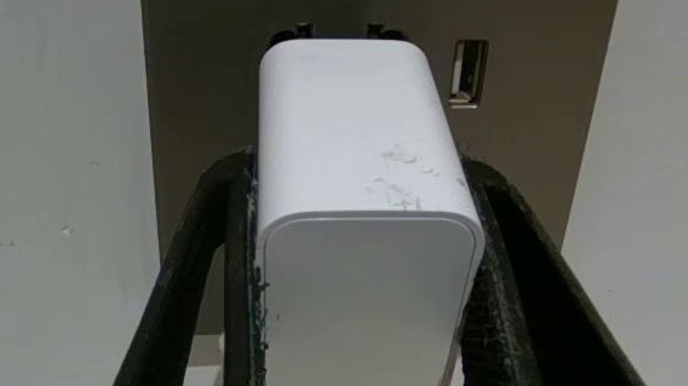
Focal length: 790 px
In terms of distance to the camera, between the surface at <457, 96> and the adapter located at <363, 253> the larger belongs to the surface at <457, 96>.
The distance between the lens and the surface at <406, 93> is thirteen centimetres.
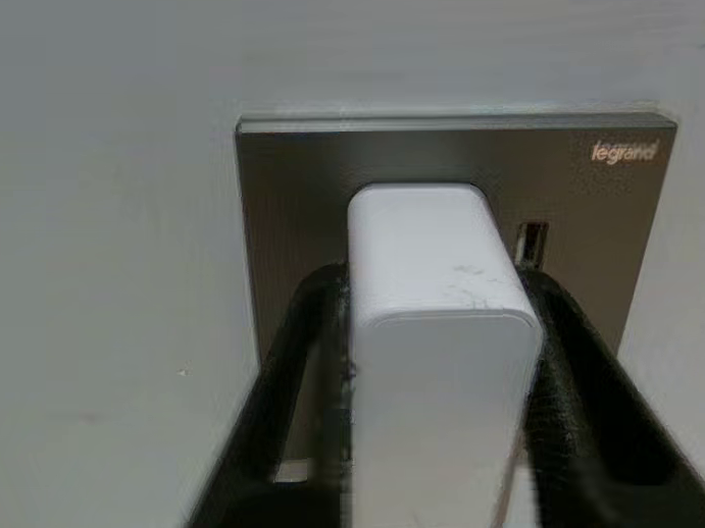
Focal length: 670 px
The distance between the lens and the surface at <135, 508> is nineteen centimetres.
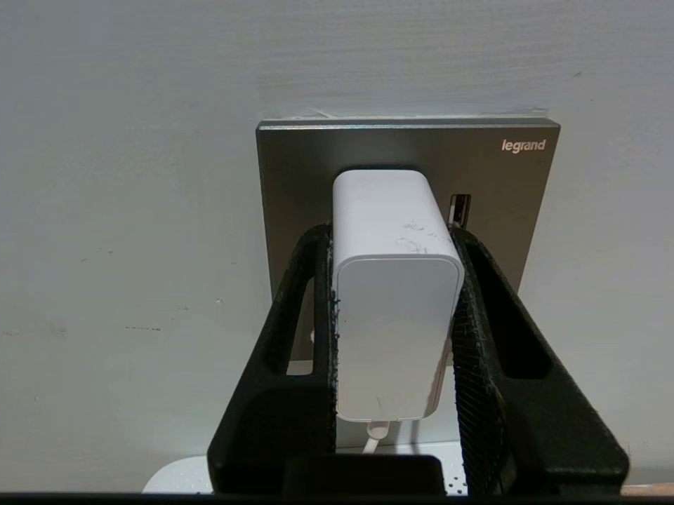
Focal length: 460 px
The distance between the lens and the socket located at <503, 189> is fourteen centimetres.
